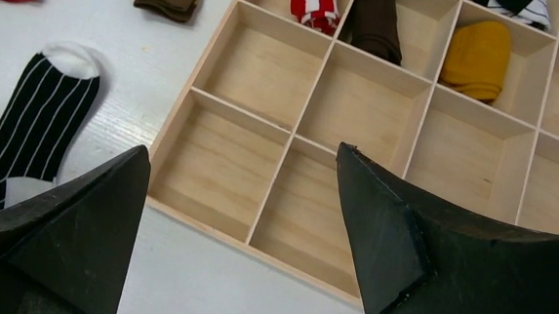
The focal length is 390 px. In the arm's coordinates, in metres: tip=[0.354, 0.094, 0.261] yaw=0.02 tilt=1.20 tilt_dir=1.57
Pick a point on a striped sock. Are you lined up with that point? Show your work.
Striped sock: pixel (16, 166)
Spot straight below the gripper: (241, 202)
Offset right in the picture ≈ -0.226 m
Offset up in the picture ≈ 0.034 m
Picture right, in the arm's axes = (cos(yaw), sin(yaw)) = (cos(0.02), sin(0.02)) = (1.000, 0.020)
Picture up, in the arm's axes = (-sin(yaw), cos(yaw)) = (-0.020, 1.000)
Move = offset right * picture right + offset up * picture up = -0.226 * (1.000, 0.020) + 0.034 * (-0.020, 1.000) = (-0.227, 0.029) m
New position = tip + move = (0.354, 0.094) + (-0.227, 0.029) = (0.127, 0.123) m
Length of the move = sqrt((-0.227)^2 + 0.029^2) = 0.229 m
Lined up (within 0.02 m)? 0.229 >= 0.02, so no
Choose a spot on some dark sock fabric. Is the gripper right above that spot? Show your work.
Dark sock fabric: pixel (369, 27)
Spot straight below the gripper: (241, 202)
Offset right in the picture ≈ 0.129 m
Offset up in the picture ≈ 0.173 m
Picture right, in the arm's axes = (cos(yaw), sin(yaw)) = (cos(0.02), sin(0.02)) = (1.000, 0.020)
Picture up, in the arm's axes = (-sin(yaw), cos(yaw)) = (-0.020, 1.000)
Move = offset right * picture right + offset up * picture up = 0.129 * (1.000, 0.020) + 0.173 * (-0.020, 1.000) = (0.126, 0.176) m
New position = tip + move = (0.354, 0.094) + (0.126, 0.176) = (0.480, 0.270) m
Length of the move = sqrt(0.126^2 + 0.176^2) = 0.216 m
Lined up (within 0.02 m)? 0.216 >= 0.02, so no
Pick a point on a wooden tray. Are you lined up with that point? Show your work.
Wooden tray: pixel (271, 98)
Spot straight below the gripper: (241, 202)
Offset right in the picture ≈ 0.030 m
Offset up in the picture ≈ 0.109 m
Picture right, in the arm's axes = (cos(yaw), sin(yaw)) = (cos(0.02), sin(0.02)) = (1.000, 0.020)
Picture up, in the arm's axes = (-sin(yaw), cos(yaw)) = (-0.020, 1.000)
Move = offset right * picture right + offset up * picture up = 0.030 * (1.000, 0.020) + 0.109 * (-0.020, 1.000) = (0.028, 0.110) m
New position = tip + move = (0.354, 0.094) + (0.028, 0.110) = (0.382, 0.204) m
Length of the move = sqrt(0.028^2 + 0.110^2) = 0.114 m
Lined up (within 0.02 m)? 0.114 >= 0.02, so no
